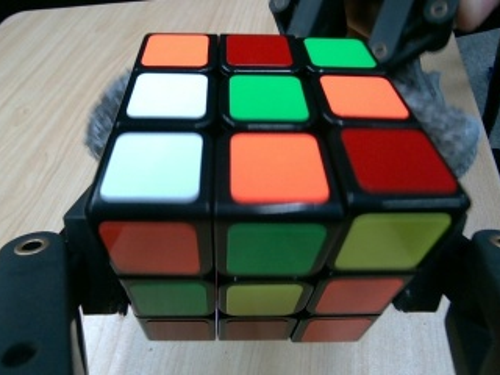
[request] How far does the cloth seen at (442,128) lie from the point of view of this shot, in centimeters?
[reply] About 10.5 centimeters.
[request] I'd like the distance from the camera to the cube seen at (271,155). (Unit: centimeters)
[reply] About 6.3 centimeters.
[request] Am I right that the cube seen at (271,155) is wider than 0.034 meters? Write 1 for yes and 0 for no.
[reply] 1
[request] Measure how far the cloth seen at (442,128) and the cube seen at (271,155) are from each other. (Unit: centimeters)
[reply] About 7.3 centimeters.
